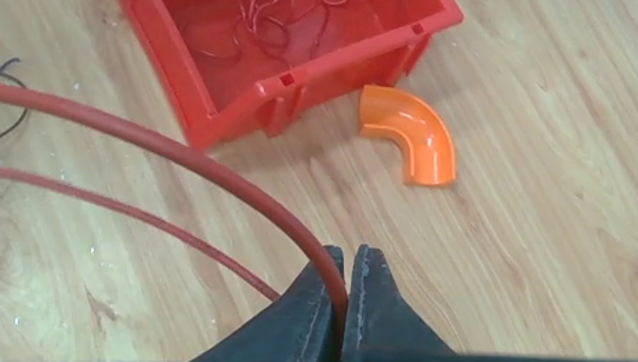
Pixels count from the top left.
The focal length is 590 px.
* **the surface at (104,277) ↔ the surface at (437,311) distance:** 0.21 m.
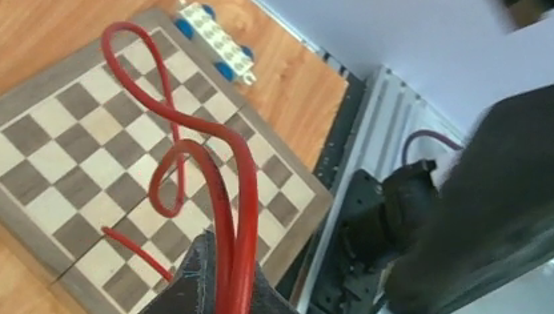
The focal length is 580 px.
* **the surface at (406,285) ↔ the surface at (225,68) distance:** 0.54 m.
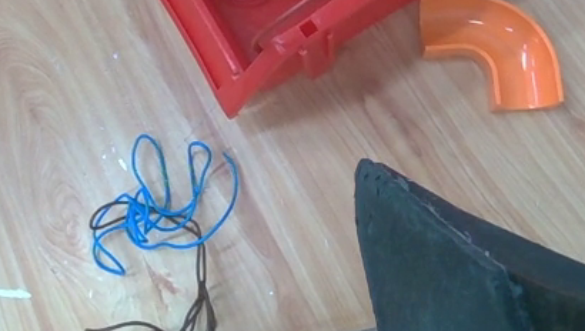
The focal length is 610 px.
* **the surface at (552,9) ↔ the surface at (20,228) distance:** 0.34 m.
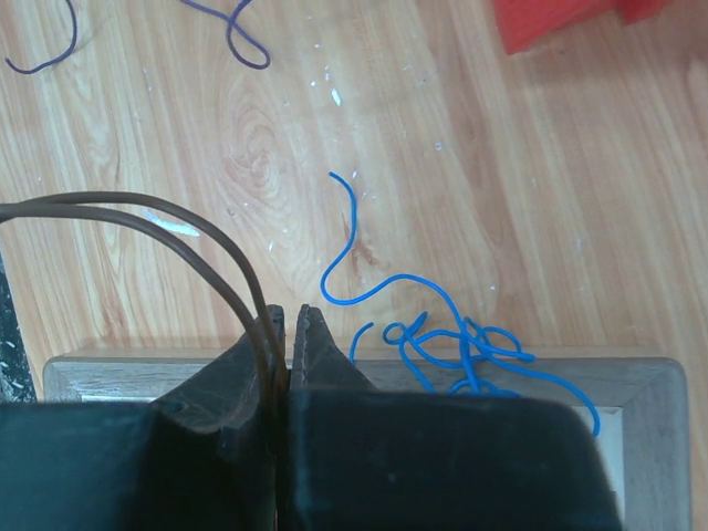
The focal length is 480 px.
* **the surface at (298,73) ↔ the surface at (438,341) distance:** 0.15 m.
